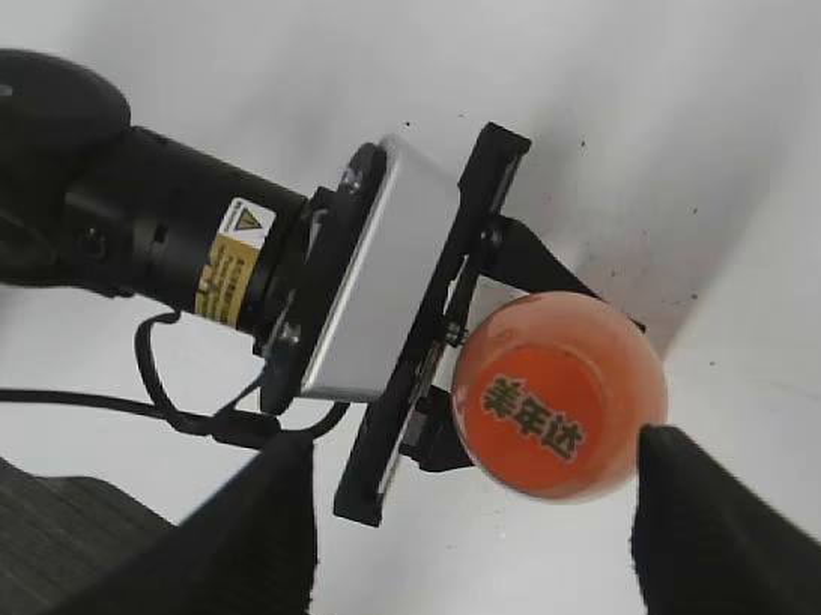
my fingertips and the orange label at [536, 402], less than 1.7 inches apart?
yes
